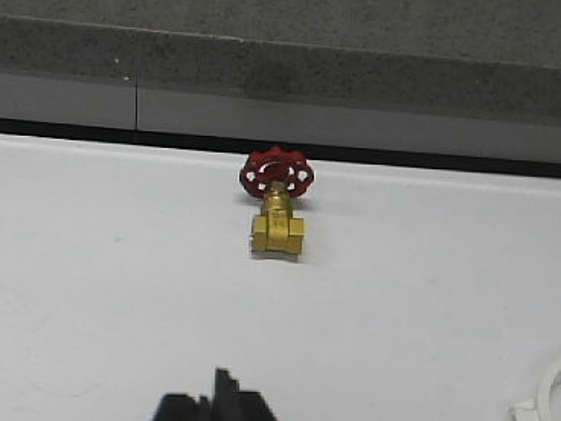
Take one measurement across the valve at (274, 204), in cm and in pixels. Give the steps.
Actual span ≈ 7.2 cm
Edges: (270, 250), (279, 148)
Span in pixels = √((279 − 270)² + (250 − 148)²) = 102 px
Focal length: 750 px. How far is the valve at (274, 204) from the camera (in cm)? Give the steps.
Distance = focal length × actual span / span in pixels = 750 × 7.2 / 102 = 52.9 cm
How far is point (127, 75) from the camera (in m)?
0.555
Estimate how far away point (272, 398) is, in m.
0.417
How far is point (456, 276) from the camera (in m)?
0.504
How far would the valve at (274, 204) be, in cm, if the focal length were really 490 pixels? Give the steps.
Distance = focal length × actual span / span in pixels = 490 × 7.2 / 102 = 34.6 cm
